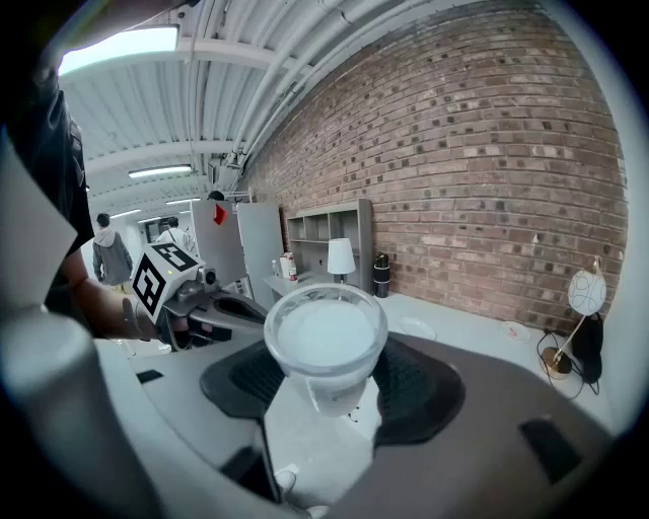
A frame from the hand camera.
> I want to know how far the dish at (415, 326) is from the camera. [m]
about 0.59 m
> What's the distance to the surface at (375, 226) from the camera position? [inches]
about 37 in
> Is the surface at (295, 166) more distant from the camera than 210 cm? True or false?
false
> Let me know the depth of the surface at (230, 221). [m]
about 1.42 m
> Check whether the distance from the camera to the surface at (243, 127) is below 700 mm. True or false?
false
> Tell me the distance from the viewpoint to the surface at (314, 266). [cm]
about 150 cm
